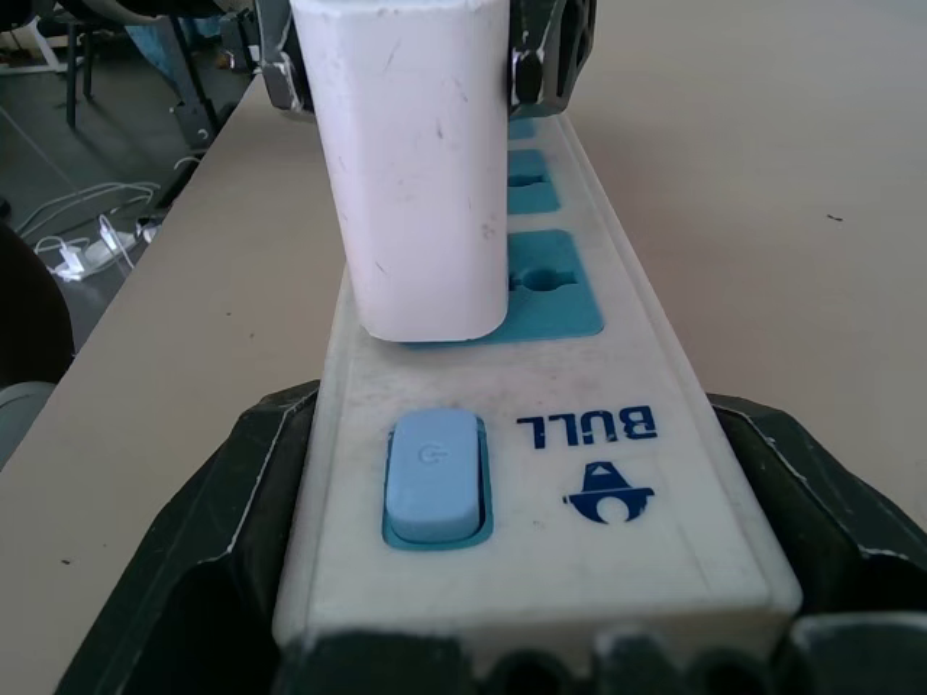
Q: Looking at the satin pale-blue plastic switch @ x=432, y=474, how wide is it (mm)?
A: About 11 mm.
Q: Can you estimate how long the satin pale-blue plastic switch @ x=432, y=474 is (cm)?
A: That's around 1.6 cm.
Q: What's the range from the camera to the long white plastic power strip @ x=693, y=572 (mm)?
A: It's about 61 mm away.
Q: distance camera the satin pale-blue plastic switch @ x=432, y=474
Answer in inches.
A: 2.7 in from the camera.
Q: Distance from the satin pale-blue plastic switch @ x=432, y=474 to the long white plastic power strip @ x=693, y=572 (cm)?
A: Best guess: 3.0 cm.
